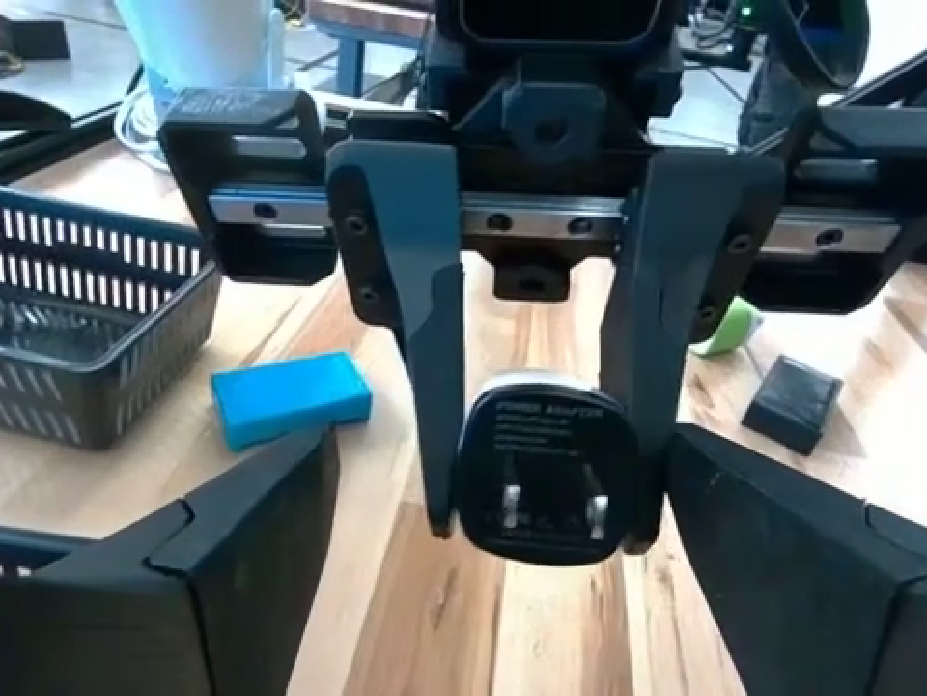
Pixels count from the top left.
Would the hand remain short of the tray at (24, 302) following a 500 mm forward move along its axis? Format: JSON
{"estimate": false}
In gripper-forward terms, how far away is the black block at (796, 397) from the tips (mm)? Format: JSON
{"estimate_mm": 199}
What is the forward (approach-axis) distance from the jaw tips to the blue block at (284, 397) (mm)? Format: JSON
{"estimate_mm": 146}
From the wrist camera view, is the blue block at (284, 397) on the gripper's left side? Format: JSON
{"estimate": true}
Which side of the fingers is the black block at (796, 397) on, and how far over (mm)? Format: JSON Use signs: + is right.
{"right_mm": 168}
